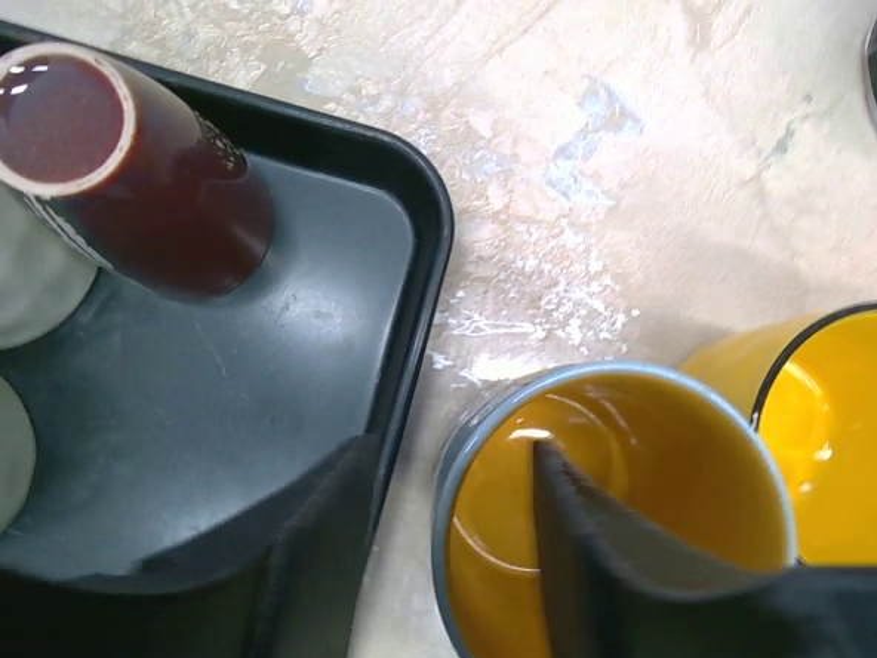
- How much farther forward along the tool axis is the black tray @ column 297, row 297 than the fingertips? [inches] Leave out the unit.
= 3.8
